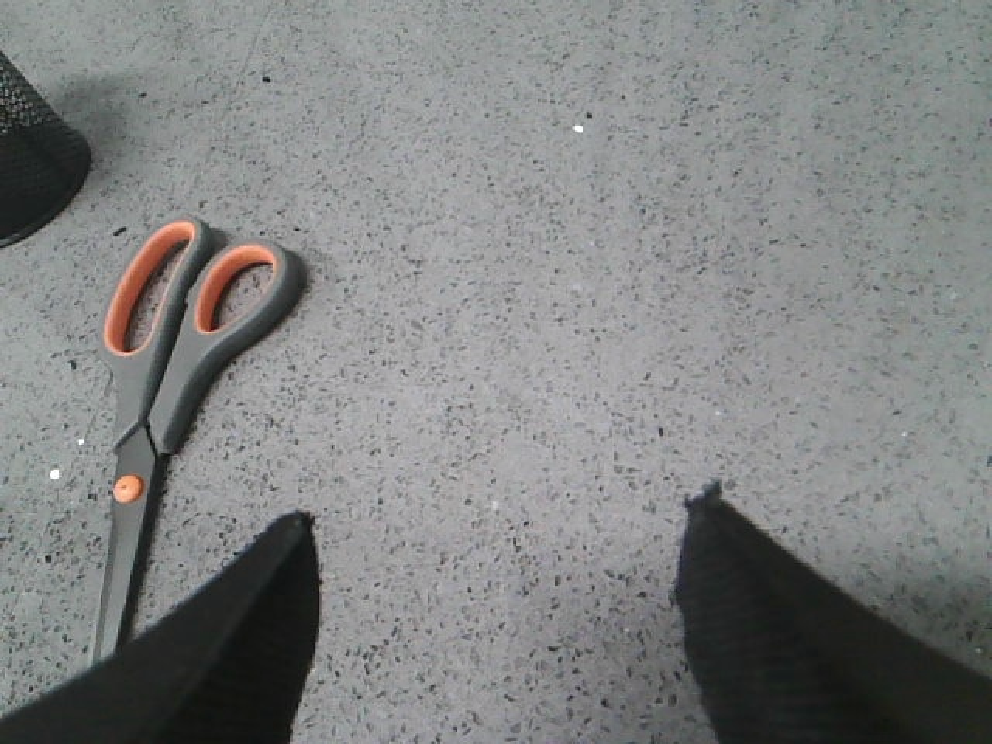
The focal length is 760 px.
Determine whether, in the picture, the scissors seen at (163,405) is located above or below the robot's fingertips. above
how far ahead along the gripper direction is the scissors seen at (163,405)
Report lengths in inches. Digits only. 6.4
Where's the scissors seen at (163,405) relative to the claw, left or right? left
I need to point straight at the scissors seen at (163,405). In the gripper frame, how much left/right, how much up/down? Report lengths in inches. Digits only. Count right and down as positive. (-4.9, 1.8)
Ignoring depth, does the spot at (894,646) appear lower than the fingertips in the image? yes
